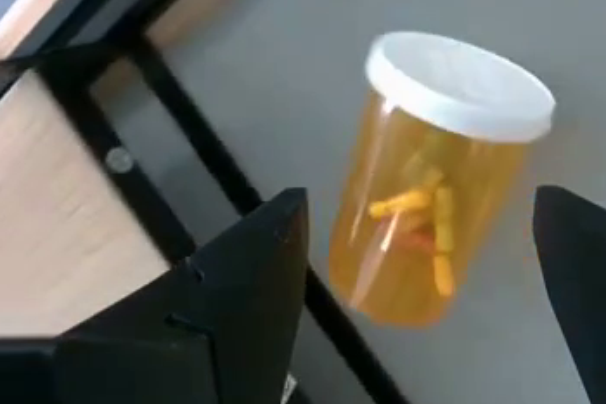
What's the approach distance from the fingertips to the orange bottle seen at (x=433, y=181)? Tell me briefly.
The orange bottle seen at (x=433, y=181): 1.6 centimetres.
